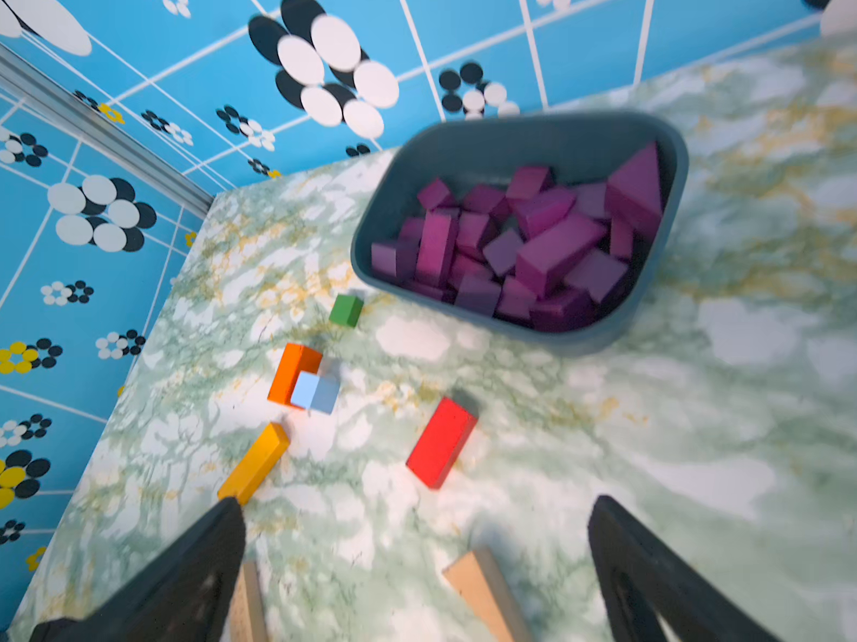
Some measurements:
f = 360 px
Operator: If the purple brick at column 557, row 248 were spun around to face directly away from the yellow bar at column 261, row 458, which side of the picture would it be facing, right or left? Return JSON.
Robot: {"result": "right"}
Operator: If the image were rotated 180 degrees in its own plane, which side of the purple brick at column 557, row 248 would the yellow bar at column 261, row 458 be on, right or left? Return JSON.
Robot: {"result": "right"}
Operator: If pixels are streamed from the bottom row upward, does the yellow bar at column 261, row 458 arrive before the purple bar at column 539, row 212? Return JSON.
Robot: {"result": "yes"}
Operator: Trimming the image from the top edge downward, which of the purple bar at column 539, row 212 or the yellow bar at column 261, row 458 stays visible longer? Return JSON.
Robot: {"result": "the yellow bar"}
